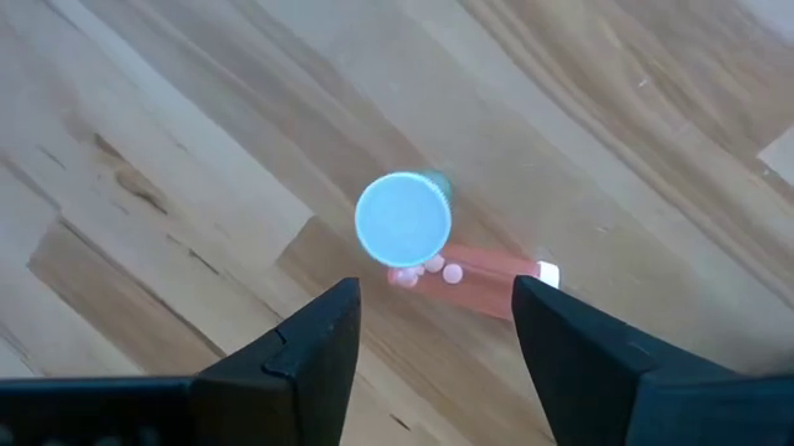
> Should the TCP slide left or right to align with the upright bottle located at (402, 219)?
left
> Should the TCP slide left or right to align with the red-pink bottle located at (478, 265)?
right
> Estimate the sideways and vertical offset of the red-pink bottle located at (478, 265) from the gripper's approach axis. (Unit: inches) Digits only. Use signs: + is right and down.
[0.8, 0.9]
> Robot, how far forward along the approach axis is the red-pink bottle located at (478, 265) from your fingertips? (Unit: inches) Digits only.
2.3
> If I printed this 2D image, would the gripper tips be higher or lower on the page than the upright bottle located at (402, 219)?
lower
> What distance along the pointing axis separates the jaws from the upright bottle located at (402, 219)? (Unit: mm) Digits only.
8
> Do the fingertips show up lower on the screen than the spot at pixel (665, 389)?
no
